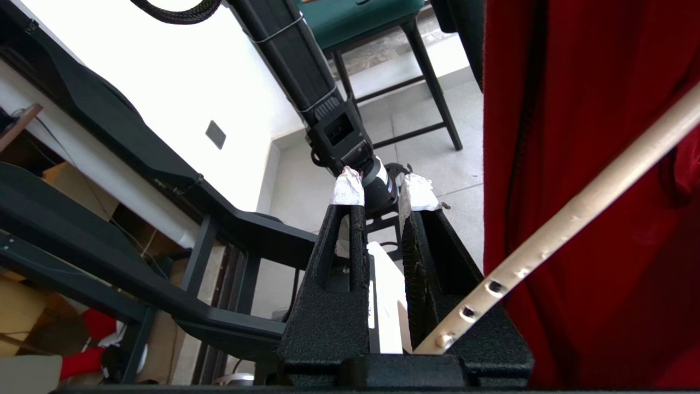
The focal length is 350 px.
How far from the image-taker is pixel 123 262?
6.50 inches

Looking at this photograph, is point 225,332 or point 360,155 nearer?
point 225,332

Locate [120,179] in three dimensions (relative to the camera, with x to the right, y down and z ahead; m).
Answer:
(-0.783, -0.060, 1.191)

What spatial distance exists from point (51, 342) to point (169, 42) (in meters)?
1.217

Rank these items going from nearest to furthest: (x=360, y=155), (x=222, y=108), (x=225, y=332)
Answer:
1. (x=225, y=332)
2. (x=360, y=155)
3. (x=222, y=108)

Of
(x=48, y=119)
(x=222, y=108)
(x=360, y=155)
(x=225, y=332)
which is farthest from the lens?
(x=222, y=108)

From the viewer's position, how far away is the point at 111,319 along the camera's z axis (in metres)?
1.291

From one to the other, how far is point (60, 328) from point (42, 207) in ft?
5.545

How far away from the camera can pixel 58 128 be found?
1063 millimetres

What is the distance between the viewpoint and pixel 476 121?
4.612 ft

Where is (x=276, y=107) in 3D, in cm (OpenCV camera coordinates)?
(-41.0, -48.6, 193.0)

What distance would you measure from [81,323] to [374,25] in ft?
5.028

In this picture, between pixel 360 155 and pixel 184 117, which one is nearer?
pixel 360 155

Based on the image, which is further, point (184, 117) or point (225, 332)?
point (184, 117)

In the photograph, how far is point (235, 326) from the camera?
0.684 ft

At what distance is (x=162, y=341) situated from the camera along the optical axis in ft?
4.066

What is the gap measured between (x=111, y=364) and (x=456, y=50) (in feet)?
5.664

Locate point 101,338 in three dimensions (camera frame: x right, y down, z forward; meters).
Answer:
(-0.917, 0.518, 1.285)

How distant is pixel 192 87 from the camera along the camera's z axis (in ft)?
4.336

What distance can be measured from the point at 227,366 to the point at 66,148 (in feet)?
2.790

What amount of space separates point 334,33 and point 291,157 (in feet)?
2.962

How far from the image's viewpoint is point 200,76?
1.384m

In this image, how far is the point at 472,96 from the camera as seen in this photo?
59.74 inches
